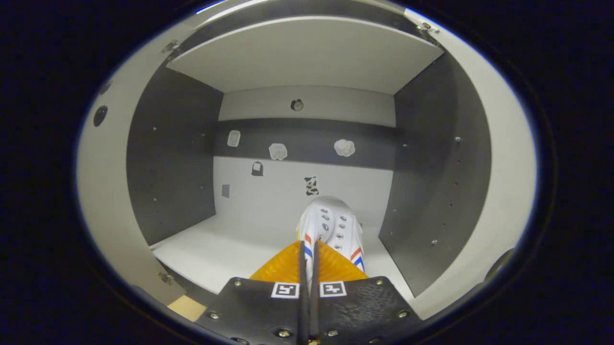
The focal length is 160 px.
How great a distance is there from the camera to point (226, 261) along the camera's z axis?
221mm

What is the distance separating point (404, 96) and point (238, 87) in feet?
1.44

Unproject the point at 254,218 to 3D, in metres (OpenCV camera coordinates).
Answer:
(-0.153, 0.139, 0.409)

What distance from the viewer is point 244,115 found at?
0.37 meters

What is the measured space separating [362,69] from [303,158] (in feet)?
0.91

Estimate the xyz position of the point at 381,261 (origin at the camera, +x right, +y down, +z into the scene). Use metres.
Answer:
(0.156, 0.205, 0.253)

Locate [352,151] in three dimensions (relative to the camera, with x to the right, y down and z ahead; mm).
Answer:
(106, -68, 352)

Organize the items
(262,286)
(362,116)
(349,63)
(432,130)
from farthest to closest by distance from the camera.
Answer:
(362,116)
(349,63)
(432,130)
(262,286)

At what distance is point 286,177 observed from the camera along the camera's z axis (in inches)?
15.04

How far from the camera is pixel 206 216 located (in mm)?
376

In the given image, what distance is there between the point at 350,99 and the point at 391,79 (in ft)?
0.41

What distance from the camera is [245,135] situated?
380mm

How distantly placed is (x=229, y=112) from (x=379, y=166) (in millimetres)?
445

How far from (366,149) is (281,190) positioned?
0.798ft

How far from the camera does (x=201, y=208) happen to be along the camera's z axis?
0.36 m

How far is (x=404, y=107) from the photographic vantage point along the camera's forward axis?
0.27 meters

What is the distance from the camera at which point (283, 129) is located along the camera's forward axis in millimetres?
367

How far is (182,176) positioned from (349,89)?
487 mm

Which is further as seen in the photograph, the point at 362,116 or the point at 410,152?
the point at 362,116

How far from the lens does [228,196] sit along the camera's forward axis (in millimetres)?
412

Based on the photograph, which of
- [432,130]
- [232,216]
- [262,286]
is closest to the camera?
[262,286]

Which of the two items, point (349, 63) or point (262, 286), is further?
point (349, 63)

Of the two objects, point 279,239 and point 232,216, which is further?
point 232,216
